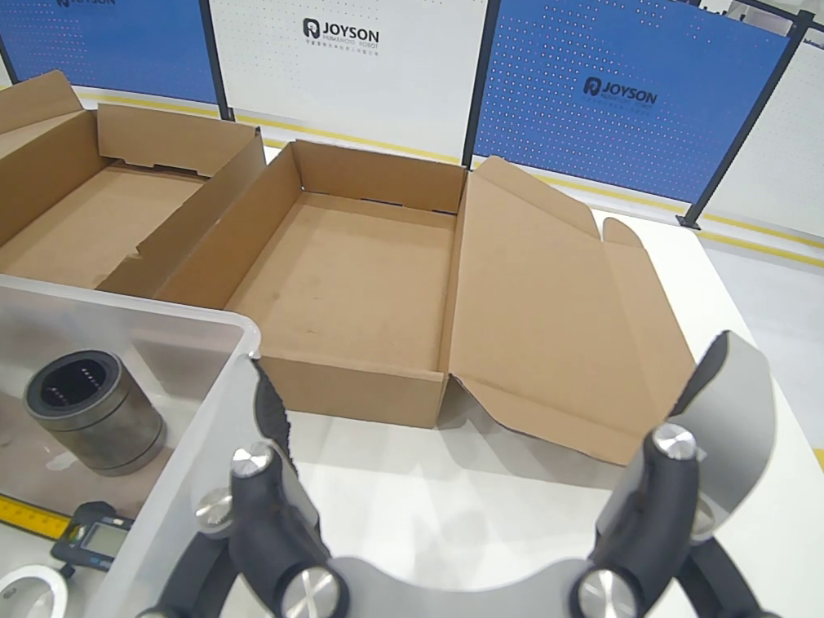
the dark steel cylindrical bearing seen at (99, 403) longest dimension: 8.4 cm
estimated width of the dark steel cylindrical bearing seen at (99, 403): 4.9 cm
